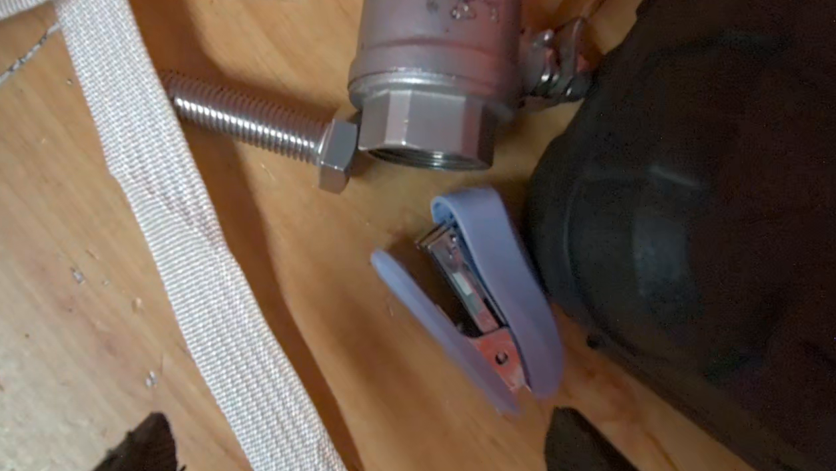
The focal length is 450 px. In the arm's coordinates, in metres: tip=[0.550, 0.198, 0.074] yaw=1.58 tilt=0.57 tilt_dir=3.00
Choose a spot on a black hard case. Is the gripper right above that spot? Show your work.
Black hard case: pixel (811, 138)
Spot straight below the gripper: (342, 361)
Offset right in the image ~ 0.089 m
Offset up in the image ~ 0.056 m
Image right, in the arm's axes = (cos(yaw), sin(yaw)) = (cos(1.58), sin(1.58)) = (-0.009, 1.000)
Image up, in the arm's axes = (-sin(yaw), cos(yaw)) = (-1.000, -0.009)
Move = offset right * image right + offset up * image up = 0.089 * (-0.009, 1.000) + 0.056 * (-1.000, -0.009) = (-0.057, 0.088) m
New position = tip + move = (0.550, 0.198) + (-0.057, 0.088) = (0.493, 0.286) m
Length of the move = sqrt((-0.057)**2 + 0.088**2) = 0.105 m
Lined up (within 0.02 m)? 0.105 >= 0.02, so no
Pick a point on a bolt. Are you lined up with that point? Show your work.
Bolt: pixel (249, 123)
Spot straight below the gripper: (342, 361)
Offset right in the image ~ -0.028 m
Offset up in the image ~ 0.068 m
Image right, in the arm's axes = (cos(yaw), sin(yaw)) = (cos(1.58), sin(1.58)) = (-0.009, 1.000)
Image up, in the arm's axes = (-sin(yaw), cos(yaw)) = (-1.000, -0.009)
Move = offset right * image right + offset up * image up = -0.028 * (-0.009, 1.000) + 0.068 * (-1.000, -0.009) = (-0.068, -0.029) m
New position = tip + move = (0.550, 0.198) + (-0.068, -0.029) = (0.482, 0.169) m
Length of the move = sqrt((-0.068)**2 + (-0.029)**2) = 0.074 m
Lined up (within 0.02 m)? 0.074 >= 0.02, so no
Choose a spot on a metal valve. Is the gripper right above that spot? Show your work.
Metal valve: pixel (436, 33)
Spot straight below the gripper: (342, 361)
Offset right in the image ~ 0.019 m
Offset up in the image ~ 0.084 m
Image right, in the arm's axes = (cos(yaw), sin(yaw)) = (cos(1.58), sin(1.58)) = (-0.009, 1.000)
Image up, in the arm's axes = (-sin(yaw), cos(yaw)) = (-1.000, -0.009)
Move = offset right * image right + offset up * image up = 0.019 * (-0.009, 1.000) + 0.084 * (-1.000, -0.009) = (-0.084, 0.018) m
New position = tip + move = (0.550, 0.198) + (-0.084, 0.018) = (0.466, 0.216) m
Length of the move = sqrt((-0.084)**2 + 0.018**2) = 0.086 m
Lined up (within 0.02 m)? 0.086 >= 0.02, so no
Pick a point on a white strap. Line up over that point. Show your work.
White strap: pixel (187, 242)
Spot straight below the gripper: (342, 361)
Offset right in the image ~ -0.048 m
Offset up in the image ~ 0.035 m
Image right, in the arm's axes = (cos(yaw), sin(yaw)) = (cos(1.58), sin(1.58)) = (-0.009, 1.000)
Image up, in the arm's axes = (-sin(yaw), cos(yaw)) = (-1.000, -0.009)
Move = offset right * image right + offset up * image up = -0.048 * (-0.009, 1.000) + 0.035 * (-1.000, -0.009) = (-0.035, -0.048) m
New position = tip + move = (0.550, 0.198) + (-0.035, -0.048) = (0.515, 0.150) m
Length of the move = sqrt((-0.035)**2 + (-0.048)**2) = 0.059 m
Lined up already (within 0.02 m)? 0.059 >= 0.02, so no
